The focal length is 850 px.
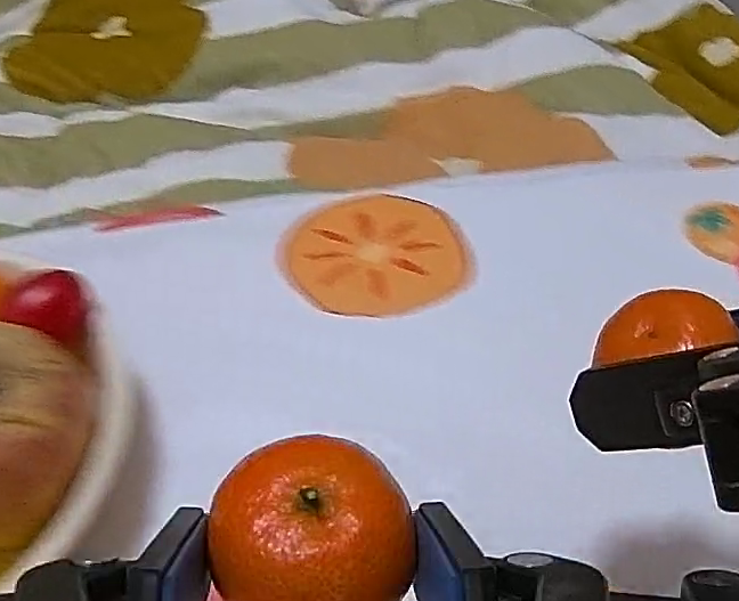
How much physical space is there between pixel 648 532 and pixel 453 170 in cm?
49.8

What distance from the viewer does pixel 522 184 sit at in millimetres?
416

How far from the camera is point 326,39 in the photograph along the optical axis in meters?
0.846

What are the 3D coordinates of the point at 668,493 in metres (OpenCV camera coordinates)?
(0.104, 0.065, 0.277)

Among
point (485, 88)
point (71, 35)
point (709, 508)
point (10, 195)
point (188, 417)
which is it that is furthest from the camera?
point (71, 35)

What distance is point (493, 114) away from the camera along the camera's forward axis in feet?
2.557

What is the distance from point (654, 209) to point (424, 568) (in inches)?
12.17

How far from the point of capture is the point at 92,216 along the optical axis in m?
0.717

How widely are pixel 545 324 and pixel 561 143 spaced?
438mm

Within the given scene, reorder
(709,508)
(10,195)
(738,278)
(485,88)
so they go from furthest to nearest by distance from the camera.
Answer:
(485,88), (10,195), (738,278), (709,508)

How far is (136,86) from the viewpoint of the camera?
86.2 centimetres

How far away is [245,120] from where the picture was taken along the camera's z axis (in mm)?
807

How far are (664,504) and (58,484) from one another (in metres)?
0.197

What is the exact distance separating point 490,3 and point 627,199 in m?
0.542

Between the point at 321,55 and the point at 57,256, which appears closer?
the point at 57,256

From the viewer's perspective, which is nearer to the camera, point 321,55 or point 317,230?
point 317,230

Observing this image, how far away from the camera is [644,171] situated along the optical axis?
42.6 cm

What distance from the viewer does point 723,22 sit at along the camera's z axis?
902 mm

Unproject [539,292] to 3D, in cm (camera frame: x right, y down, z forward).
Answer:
(7.2, -0.4, 35.4)

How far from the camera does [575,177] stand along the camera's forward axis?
16.49 inches

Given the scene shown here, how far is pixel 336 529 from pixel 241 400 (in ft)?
0.598

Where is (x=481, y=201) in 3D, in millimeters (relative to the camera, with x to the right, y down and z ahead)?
(54, -47, 404)

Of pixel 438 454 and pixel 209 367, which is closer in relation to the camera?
pixel 438 454
